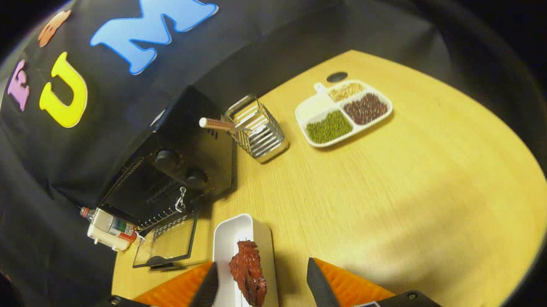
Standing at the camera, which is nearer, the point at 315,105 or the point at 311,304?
the point at 311,304

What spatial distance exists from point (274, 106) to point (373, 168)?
0.33 metres

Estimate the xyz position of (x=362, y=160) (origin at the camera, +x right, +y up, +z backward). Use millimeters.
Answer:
(121, -8, -250)

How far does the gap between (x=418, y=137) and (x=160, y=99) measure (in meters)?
0.65

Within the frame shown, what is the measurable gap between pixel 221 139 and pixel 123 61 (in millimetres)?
472

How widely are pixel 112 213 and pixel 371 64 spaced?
2.593ft

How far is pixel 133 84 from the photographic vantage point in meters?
0.47

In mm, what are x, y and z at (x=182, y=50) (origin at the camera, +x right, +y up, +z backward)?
(-247, 349, -448)

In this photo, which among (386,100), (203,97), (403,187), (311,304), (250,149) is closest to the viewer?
(311,304)

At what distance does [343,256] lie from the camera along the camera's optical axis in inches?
6.91

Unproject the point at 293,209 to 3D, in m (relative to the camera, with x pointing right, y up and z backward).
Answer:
(0.029, -0.087, -0.259)

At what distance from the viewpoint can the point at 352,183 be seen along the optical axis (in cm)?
23.5

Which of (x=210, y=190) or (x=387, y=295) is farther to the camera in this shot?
(x=210, y=190)

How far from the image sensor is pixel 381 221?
0.18 metres

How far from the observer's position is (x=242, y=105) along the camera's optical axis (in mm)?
383

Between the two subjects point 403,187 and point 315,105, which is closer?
point 403,187

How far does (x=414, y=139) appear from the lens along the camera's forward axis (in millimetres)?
219

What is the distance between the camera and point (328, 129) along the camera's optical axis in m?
0.32

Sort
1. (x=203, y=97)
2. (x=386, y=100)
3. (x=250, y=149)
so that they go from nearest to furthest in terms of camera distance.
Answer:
(x=386, y=100)
(x=250, y=149)
(x=203, y=97)

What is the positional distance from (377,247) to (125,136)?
77.2 cm

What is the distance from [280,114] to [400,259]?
0.39 metres

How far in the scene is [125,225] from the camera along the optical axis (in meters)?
0.45

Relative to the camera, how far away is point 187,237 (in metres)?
0.33
